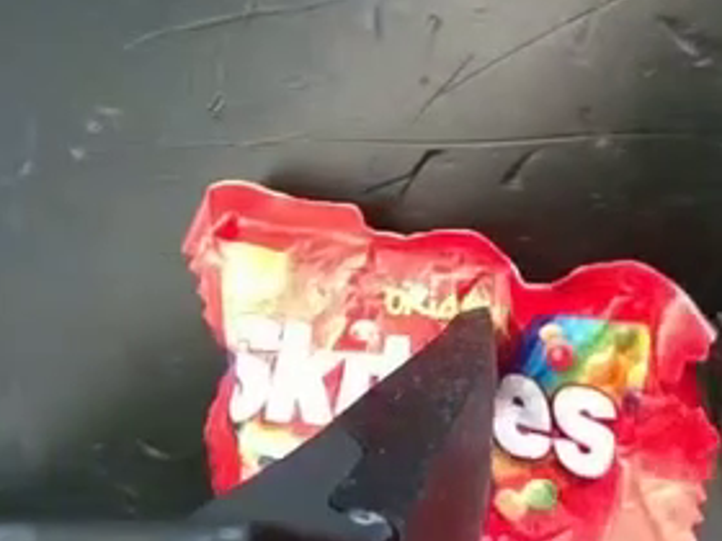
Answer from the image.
Compute the depth of the spot at [308, 119] in camera coordinates.
The camera is 0.122 meters from the spot at [308, 119].

Which has the larger distance to the camera, the spot at [718, 359] or the spot at [220, 410]?
I think the spot at [220, 410].

Give me the depth of the spot at [210, 161].
Looks like 0.128 meters.

